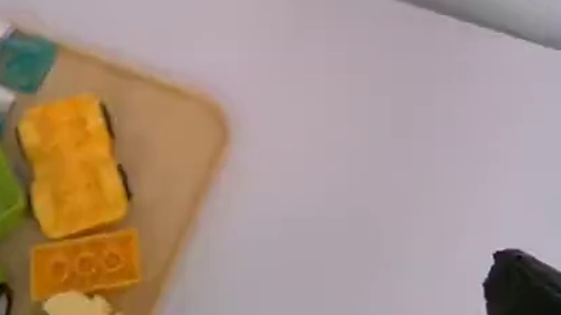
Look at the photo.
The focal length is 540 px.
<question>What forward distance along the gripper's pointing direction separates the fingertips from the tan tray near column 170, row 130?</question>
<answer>10.6 in</answer>
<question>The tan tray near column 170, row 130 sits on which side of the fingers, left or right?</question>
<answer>left</answer>
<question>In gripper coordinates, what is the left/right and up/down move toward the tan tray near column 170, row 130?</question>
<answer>left: 1.6 in and down: 5.1 in</answer>
